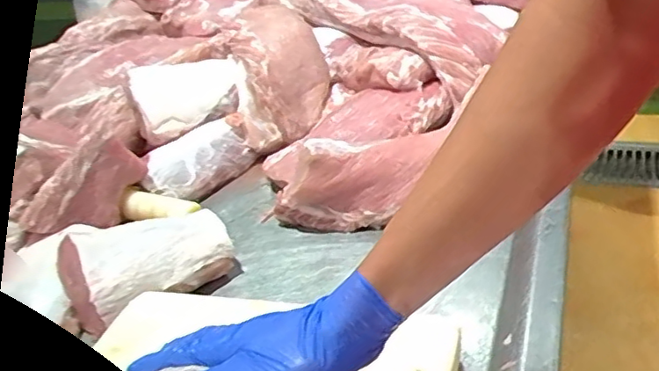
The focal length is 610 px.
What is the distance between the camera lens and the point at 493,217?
1.128ft

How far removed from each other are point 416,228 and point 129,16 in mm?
957

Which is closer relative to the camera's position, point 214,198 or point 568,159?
point 568,159

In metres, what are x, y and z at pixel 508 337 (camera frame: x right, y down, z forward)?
(0.140, 0.119, 0.480)

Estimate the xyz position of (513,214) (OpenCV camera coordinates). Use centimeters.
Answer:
(10.4, 1.6, 34.6)

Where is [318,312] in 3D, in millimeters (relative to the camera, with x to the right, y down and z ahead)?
(-7, 77, 369)

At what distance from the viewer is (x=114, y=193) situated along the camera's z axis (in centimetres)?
71.9

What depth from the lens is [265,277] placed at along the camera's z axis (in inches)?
24.27

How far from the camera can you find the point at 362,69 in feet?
2.712

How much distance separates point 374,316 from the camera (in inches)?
13.99

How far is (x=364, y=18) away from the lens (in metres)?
0.874

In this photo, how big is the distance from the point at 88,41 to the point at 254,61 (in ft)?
1.373

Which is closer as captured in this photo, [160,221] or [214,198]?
[160,221]

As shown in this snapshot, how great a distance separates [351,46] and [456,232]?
589 mm

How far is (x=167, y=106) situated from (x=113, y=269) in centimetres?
31.0

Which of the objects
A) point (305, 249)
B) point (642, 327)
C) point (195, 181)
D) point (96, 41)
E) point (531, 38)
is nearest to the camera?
point (531, 38)

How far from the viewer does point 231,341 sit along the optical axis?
387 millimetres

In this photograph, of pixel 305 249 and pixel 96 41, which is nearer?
pixel 305 249

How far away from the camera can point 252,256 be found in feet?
2.142

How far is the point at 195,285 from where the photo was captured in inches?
23.75

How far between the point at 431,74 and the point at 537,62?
50.3 cm

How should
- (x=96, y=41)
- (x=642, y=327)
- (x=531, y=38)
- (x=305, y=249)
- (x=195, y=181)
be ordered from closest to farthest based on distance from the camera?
1. (x=531, y=38)
2. (x=305, y=249)
3. (x=195, y=181)
4. (x=96, y=41)
5. (x=642, y=327)

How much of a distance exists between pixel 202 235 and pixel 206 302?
8.1cm
